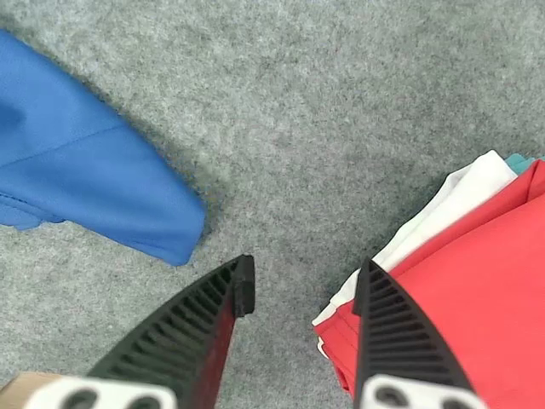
how far away is the spot at (43, 81) from the camera in this shot
(1) 0.45 metres (2) 0.97 metres (3) 0.10 metres (4) 0.21 metres
(4) 0.21 metres
Estimate the camera's range to the spot at (176, 82).
(1) 0.15 metres (2) 0.24 metres
(2) 0.24 metres
Please report the distance between the lens and the spot at (28, 90).
(1) 0.06 metres (2) 0.21 metres (3) 0.09 metres (4) 0.14 metres
(2) 0.21 metres
For this photo, is the spot at (301, 55) or the spot at (259, 395) closer to the camera?
(1) the spot at (259, 395) (2) the spot at (301, 55)
(2) the spot at (301, 55)
If I'm looking through this camera, how far away is the spot at (20, 227)?
(1) 0.12 metres (2) 0.24 metres (3) 0.06 metres (4) 0.50 metres
(2) 0.24 metres
Quick check: how far is the spot at (43, 81) from the spot at (20, 227)?
(1) 0.03 metres (2) 0.05 metres (3) 0.09 metres (4) 0.18 metres
(3) 0.09 metres
Can you measure the spot at (329, 92) to the spot at (259, 395)?
(1) 0.22 metres (2) 0.14 metres
(1) 0.22 metres
